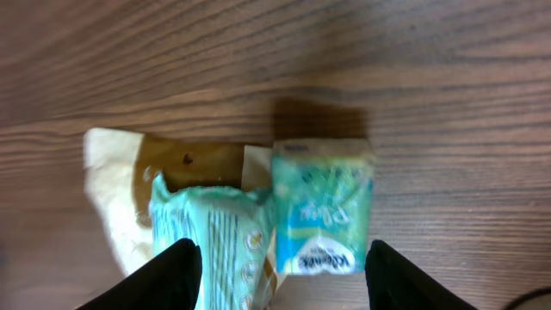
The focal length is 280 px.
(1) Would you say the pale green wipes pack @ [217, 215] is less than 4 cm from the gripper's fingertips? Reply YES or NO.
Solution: NO
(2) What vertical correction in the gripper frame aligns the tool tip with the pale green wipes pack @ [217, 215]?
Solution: 2.6 cm down
